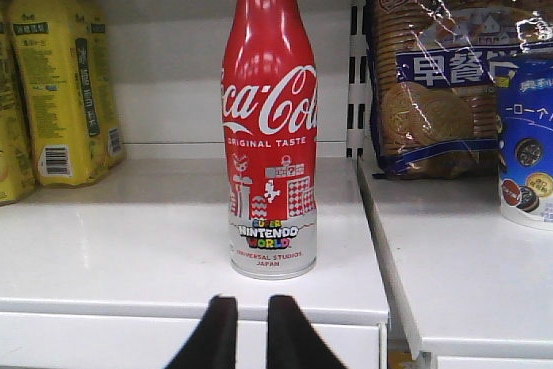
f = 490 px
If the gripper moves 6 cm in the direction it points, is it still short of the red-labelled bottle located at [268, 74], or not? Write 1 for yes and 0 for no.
1
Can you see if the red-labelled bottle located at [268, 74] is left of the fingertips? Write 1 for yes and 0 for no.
0
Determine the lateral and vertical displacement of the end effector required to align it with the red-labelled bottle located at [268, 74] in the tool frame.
right: 1.0 cm, up: 4.5 cm
